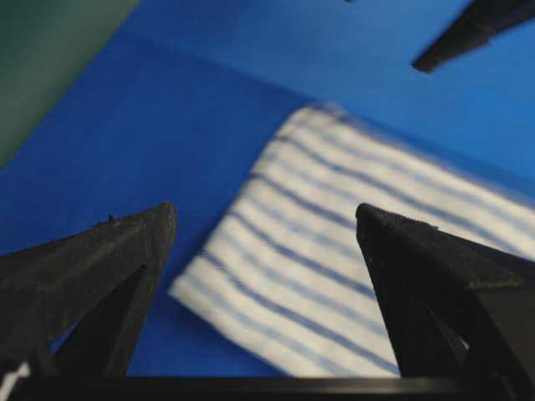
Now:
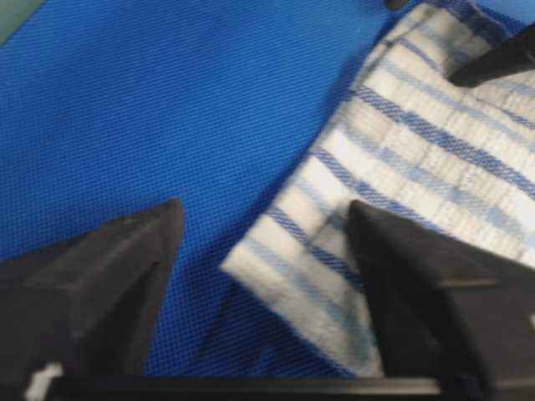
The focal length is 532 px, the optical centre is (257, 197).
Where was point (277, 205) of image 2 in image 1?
[208, 249]
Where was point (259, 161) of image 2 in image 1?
[195, 222]
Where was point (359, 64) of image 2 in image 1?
[261, 155]
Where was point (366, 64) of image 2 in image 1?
[265, 155]
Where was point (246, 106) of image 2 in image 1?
[186, 187]
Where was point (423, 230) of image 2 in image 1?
on the gripper
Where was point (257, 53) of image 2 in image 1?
[193, 150]
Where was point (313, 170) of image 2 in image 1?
[229, 226]
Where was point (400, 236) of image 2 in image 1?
on the gripper
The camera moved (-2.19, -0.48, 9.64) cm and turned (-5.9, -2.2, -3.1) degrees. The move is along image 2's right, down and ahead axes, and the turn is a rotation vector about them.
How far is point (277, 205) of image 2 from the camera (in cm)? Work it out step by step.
Same point in image 1: (208, 249)
Lens distortion: small
Without the rotation = (208, 249) rotated by (5.9, 2.2, 3.1) degrees = (227, 192)
Parallax in x = 227 - 277 = -50 px
Pixels from centre = 227 - 257 = -30 px
Depth = (focal length · move right - pixels from centre · move ahead) / parallax = (532 · (-2.19) - (-30) · 9.64) / (-50) = (-1165.08 - (-289.2)) / (-50) = -875.88 / (-50) = 17.5 cm
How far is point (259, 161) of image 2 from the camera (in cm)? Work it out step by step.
Same point in image 1: (195, 222)
Lens distortion: small
Without the rotation = (195, 222) rotated by (5.9, 2.2, 3.1) degrees = (216, 164)
Parallax in x = 216 - 259 = -43 px
Pixels from centre = 216 - 257 = -41 px
Depth = (focal length · move right - pixels from centre · move ahead) / parallax = (532 · (-2.19) - (-41) · 9.64) / (-43) = (-1165.08 - (-395.24)) / (-43) = -769.84 / (-43) = 17.9 cm
